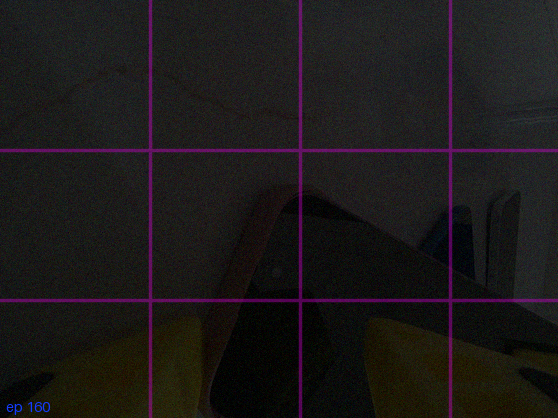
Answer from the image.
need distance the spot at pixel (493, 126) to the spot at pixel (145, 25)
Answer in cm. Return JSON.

{"estimate_cm": 30.1}

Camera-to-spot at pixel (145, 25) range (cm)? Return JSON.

{"estimate_cm": 8.1}

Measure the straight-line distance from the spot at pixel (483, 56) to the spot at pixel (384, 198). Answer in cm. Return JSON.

{"estimate_cm": 17.4}

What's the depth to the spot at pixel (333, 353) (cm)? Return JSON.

{"estimate_cm": 11.0}

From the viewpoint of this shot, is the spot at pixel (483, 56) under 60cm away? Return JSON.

{"estimate": true}

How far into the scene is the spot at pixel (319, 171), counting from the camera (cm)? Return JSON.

{"estimate_cm": 13.2}

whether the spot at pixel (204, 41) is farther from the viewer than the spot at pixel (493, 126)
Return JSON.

{"estimate": false}

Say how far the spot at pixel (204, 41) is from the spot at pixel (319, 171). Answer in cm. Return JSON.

{"estimate_cm": 6.2}

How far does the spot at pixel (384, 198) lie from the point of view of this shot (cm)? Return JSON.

{"estimate_cm": 16.9}

